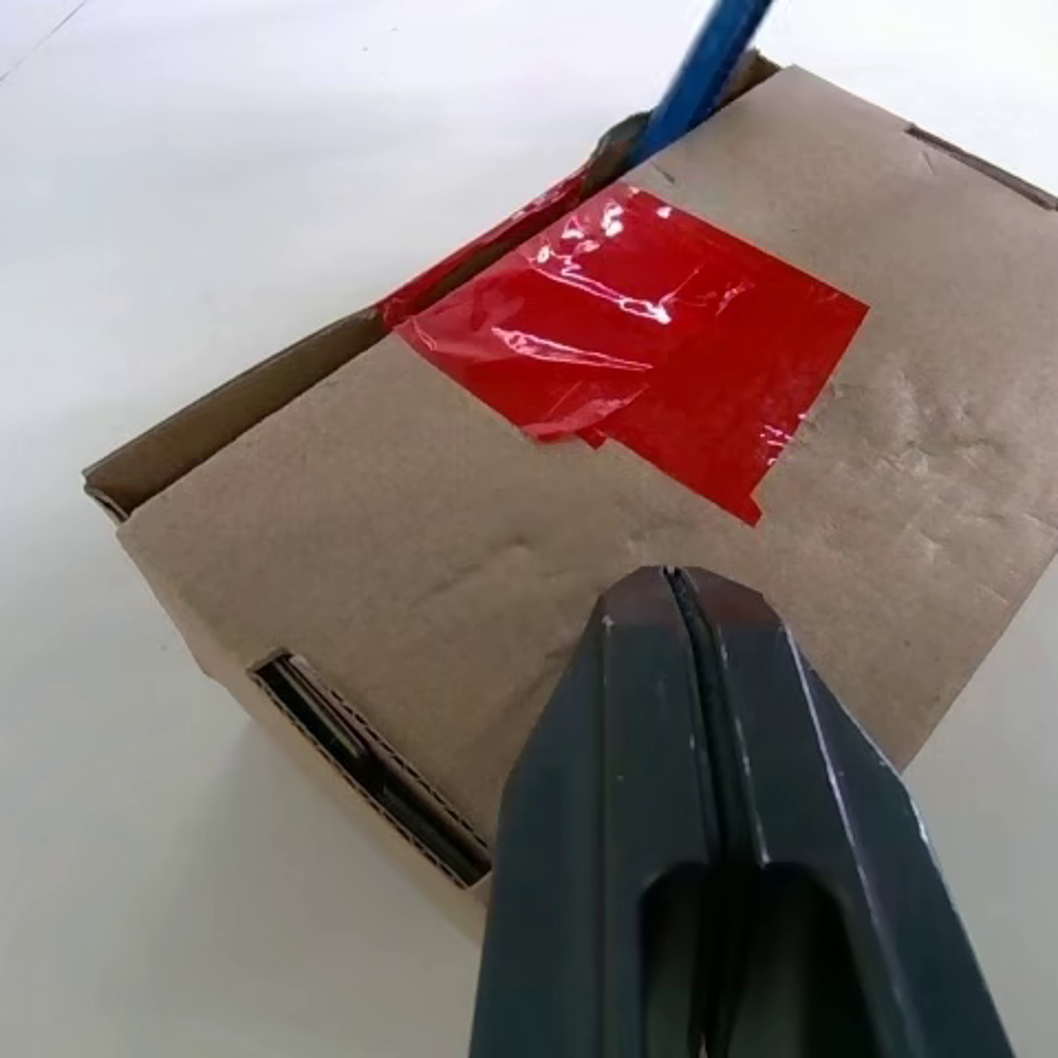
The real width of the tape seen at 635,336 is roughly 5.2 cm.
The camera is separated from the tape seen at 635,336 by 12.8 cm.
